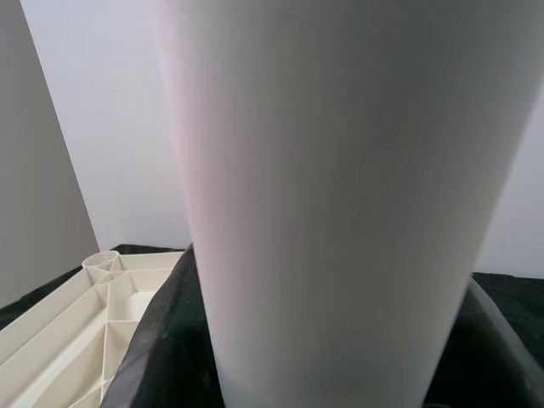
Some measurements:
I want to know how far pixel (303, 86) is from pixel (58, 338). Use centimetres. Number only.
47.2
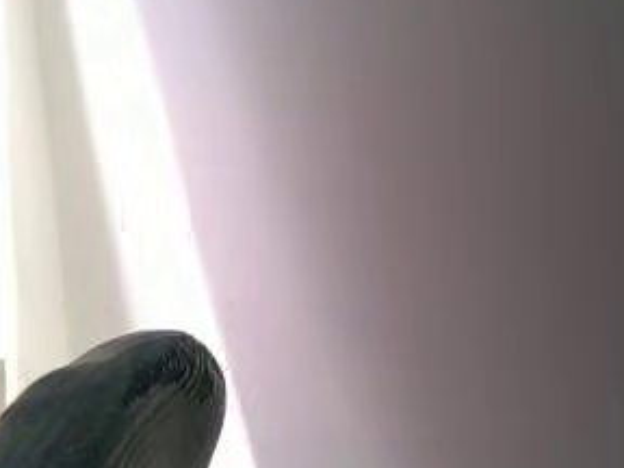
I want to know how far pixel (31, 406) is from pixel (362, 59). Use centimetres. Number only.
4.4
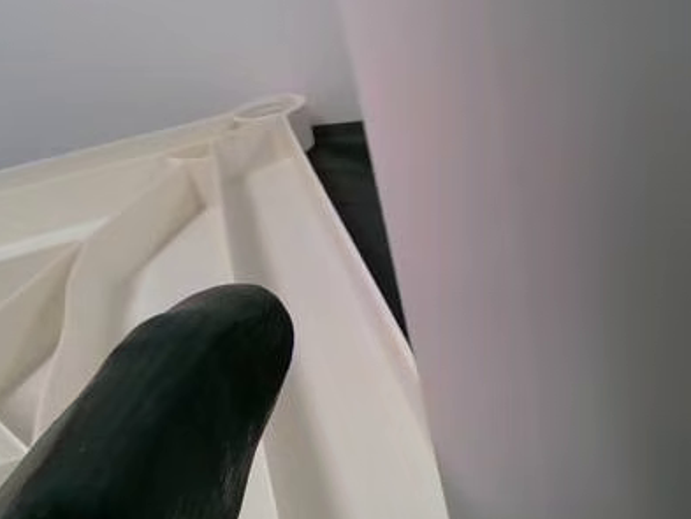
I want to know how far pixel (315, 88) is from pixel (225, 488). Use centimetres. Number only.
47.0
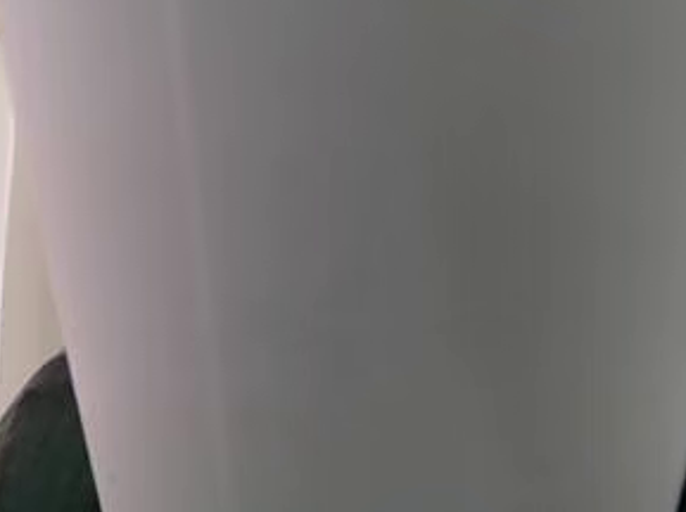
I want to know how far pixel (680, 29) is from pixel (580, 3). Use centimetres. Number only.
0.5
